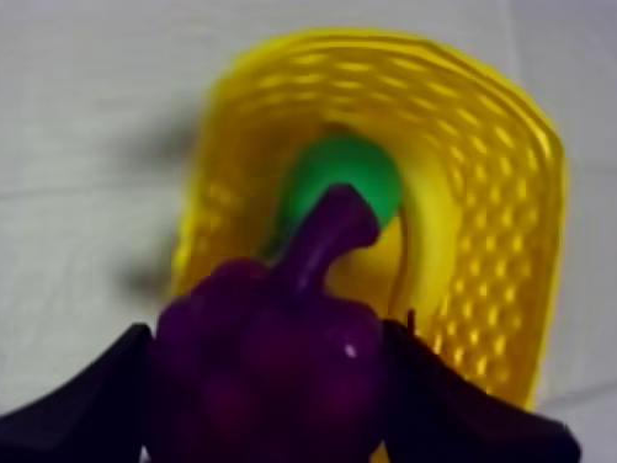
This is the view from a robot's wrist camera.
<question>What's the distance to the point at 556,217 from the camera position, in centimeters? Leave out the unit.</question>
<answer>21.7</answer>
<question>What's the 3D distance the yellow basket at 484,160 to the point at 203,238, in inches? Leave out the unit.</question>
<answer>6.5</answer>
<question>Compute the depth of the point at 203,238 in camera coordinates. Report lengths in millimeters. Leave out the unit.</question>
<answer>211</answer>
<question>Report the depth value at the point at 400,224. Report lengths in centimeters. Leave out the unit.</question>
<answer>29.6</answer>
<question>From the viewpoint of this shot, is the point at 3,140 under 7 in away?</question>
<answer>no</answer>
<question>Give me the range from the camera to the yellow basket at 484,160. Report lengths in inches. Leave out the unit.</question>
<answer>10.4</answer>
